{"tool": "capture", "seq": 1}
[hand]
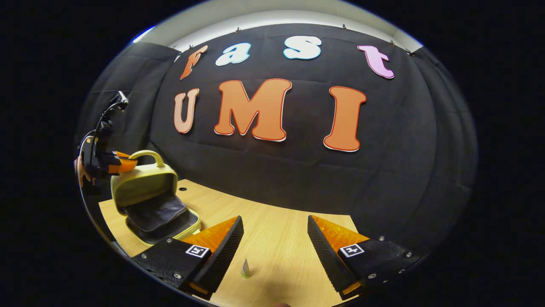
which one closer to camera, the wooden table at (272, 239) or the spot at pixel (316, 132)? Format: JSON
{"answer": "wooden table at (272, 239)"}
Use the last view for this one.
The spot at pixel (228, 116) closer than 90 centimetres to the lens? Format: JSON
{"answer": true}
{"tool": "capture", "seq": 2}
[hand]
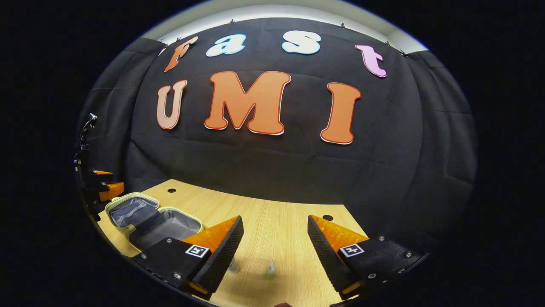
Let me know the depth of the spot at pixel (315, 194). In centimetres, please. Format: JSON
{"answer_cm": 64.2}
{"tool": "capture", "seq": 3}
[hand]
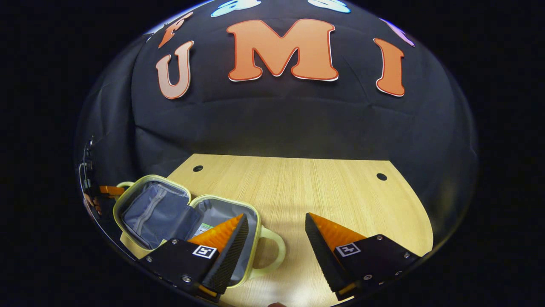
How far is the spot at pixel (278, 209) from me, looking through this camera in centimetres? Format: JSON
{"answer_cm": 38.7}
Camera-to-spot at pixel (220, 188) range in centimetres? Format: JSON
{"answer_cm": 46.6}
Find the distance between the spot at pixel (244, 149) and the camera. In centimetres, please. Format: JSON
{"answer_cm": 60.6}
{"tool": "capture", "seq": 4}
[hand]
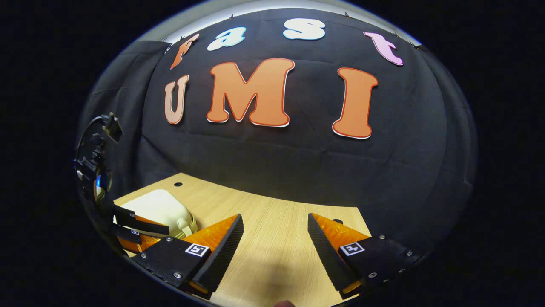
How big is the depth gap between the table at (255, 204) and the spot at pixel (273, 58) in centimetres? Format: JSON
{"answer_cm": 19.6}
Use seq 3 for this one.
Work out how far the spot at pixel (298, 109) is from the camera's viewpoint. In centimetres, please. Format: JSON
{"answer_cm": 44.0}
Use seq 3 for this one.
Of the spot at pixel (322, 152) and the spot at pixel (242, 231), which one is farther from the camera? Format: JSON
{"answer": "spot at pixel (322, 152)"}
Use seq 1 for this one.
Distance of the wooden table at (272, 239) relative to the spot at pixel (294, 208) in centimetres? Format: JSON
{"answer_cm": 25.6}
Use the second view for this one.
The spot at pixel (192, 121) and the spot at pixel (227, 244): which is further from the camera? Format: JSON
{"answer": "spot at pixel (192, 121)"}
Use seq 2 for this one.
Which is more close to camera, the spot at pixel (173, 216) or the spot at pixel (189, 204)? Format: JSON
{"answer": "spot at pixel (173, 216)"}
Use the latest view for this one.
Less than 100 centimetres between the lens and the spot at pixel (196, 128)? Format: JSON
{"answer": true}
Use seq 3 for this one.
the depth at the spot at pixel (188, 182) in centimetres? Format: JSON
{"answer_cm": 48.9}
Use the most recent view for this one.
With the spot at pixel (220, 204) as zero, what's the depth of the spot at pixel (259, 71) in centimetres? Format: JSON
{"answer_cm": -13.9}
